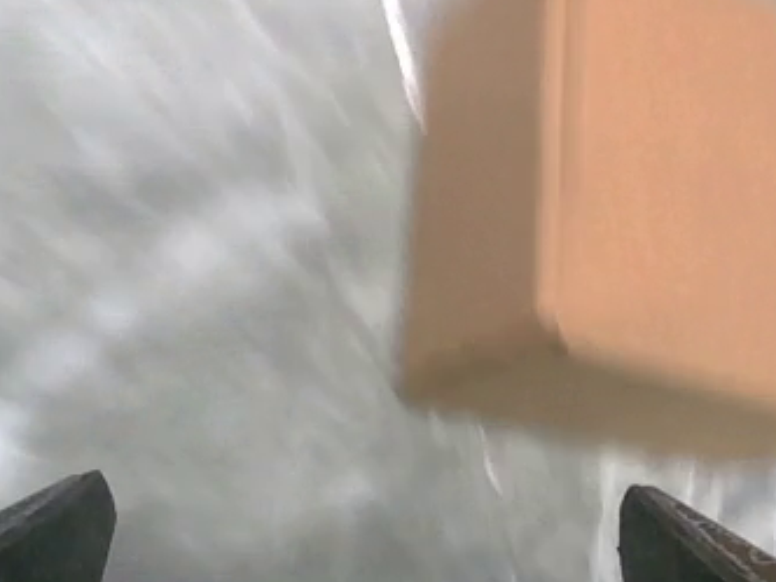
left or right for the plain brown cardboard paper box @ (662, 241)
Answer: right
tcp to the plain brown cardboard paper box along the approach axis, how far
In inches, please.
Answer: 2.4
